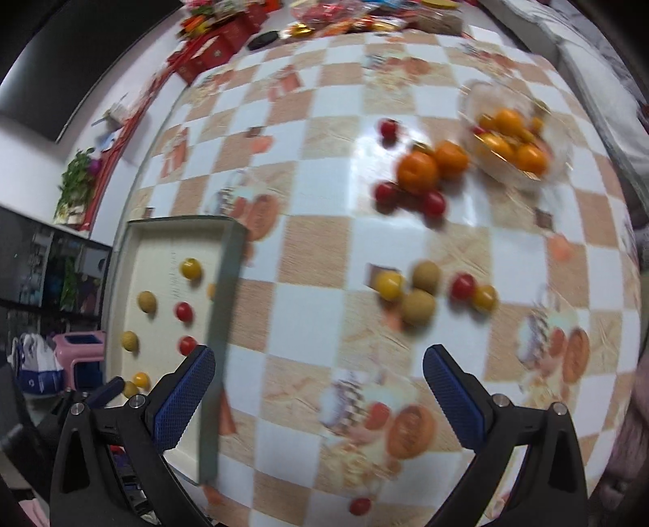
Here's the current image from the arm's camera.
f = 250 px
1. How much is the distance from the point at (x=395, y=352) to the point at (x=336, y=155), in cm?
19.5 cm
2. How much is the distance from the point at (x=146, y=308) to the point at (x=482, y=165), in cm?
38.3 cm
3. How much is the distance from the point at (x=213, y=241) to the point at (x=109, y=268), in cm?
148.0 cm
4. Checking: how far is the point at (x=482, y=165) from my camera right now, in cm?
17.0 cm
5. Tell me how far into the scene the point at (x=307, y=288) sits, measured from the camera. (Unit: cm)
21.5 cm
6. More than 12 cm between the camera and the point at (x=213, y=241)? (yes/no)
yes
